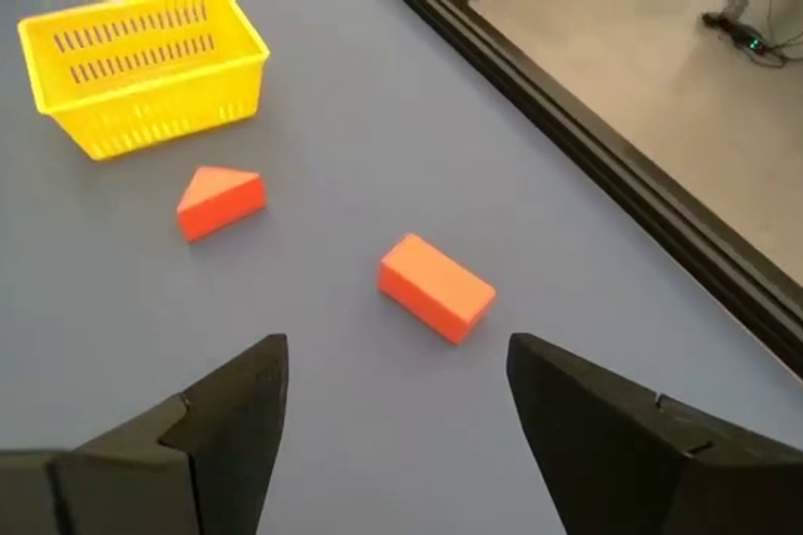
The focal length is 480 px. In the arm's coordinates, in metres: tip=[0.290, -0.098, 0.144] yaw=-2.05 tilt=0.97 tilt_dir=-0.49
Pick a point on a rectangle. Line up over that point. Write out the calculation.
Rectangle: at (436, 287)
Spot straight below the gripper: (366, 488)
Offset right in the picture ~ 0.038 m
Offset up in the picture ~ 0.098 m
Picture right, in the arm's axes = (cos(yaw), sin(yaw)) = (cos(-2.05), sin(-2.05)) = (-0.461, -0.887)
Picture up, in the arm's axes = (-sin(yaw), cos(yaw)) = (0.887, -0.461)
Move = offset right * picture right + offset up * picture up = 0.038 * (-0.461, -0.887) + 0.098 * (0.887, -0.461) = (0.069, -0.079) m
Goal = tip + move = (0.290, -0.098) + (0.069, -0.079) = (0.359, -0.177) m
Length of the move = sqrt(0.069**2 + (-0.079)**2) = 0.105 m
Lined up before moving (within 0.02 m)? 0.105 >= 0.02, so no
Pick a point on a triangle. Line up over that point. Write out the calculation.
Triangle: at (220, 199)
Spot straight below the gripper: (366, 488)
Offset right in the picture ~ -0.090 m
Offset up in the picture ~ 0.160 m
Picture right, in the arm's axes = (cos(yaw), sin(yaw)) = (cos(-2.05), sin(-2.05)) = (-0.461, -0.887)
Picture up, in the arm's axes = (-sin(yaw), cos(yaw)) = (0.887, -0.461)
Move = offset right * picture right + offset up * picture up = -0.090 * (-0.461, -0.887) + 0.160 * (0.887, -0.461) = (0.183, 0.006) m
Goal = tip + move = (0.290, -0.098) + (0.183, 0.006) = (0.473, -0.092) m
Length of the move = sqrt(0.183**2 + 0.006**2) = 0.183 m
Lined up before moving (within 0.02 m)? 0.183 >= 0.02, so no
